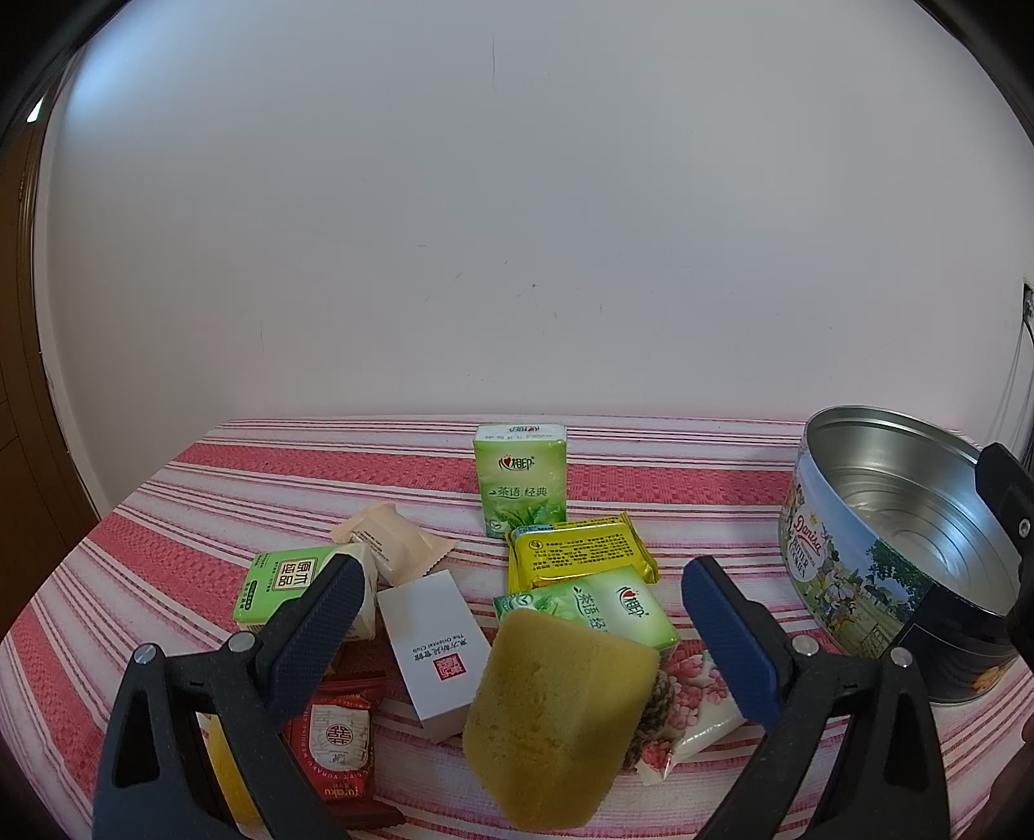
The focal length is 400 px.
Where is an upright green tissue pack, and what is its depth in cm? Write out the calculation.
Position in the image: (521, 479)
Opposite edges: (477, 482), (566, 481)
Apparent size = √((566 - 477)² + (482 - 481)²) = 89 px
Real size ≈ 5.2 cm
Depth = focal length · real size / apparent size = 400 · 5.2 / 89 = 23.4 cm
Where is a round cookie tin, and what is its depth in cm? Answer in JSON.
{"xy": [841, 569], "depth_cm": 14.3}
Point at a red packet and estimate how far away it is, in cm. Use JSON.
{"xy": [337, 744], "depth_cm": 11.4}
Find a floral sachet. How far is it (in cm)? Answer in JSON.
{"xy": [692, 705], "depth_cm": 12.8}
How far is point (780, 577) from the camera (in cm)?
19.2
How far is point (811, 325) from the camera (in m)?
0.322
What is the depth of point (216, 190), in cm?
34.9
